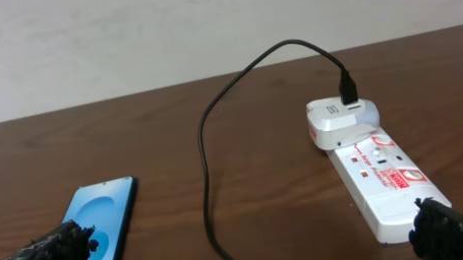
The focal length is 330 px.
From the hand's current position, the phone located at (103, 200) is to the left.
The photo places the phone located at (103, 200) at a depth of 36 centimetres.
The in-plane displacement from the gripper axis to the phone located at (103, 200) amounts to 15 centimetres left and 15 centimetres down.
